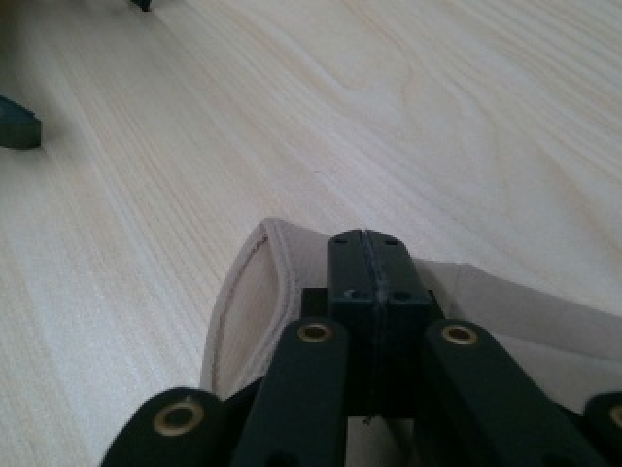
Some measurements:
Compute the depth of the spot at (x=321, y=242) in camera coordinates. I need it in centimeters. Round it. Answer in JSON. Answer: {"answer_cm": 10}
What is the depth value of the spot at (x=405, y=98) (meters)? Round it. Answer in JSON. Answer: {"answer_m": 0.15}
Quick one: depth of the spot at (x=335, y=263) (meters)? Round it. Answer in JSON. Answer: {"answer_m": 0.09}
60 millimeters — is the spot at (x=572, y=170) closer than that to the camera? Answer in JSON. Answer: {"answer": false}
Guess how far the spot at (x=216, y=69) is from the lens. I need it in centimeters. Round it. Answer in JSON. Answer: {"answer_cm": 17}
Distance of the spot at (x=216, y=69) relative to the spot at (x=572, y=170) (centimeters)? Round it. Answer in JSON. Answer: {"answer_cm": 13}
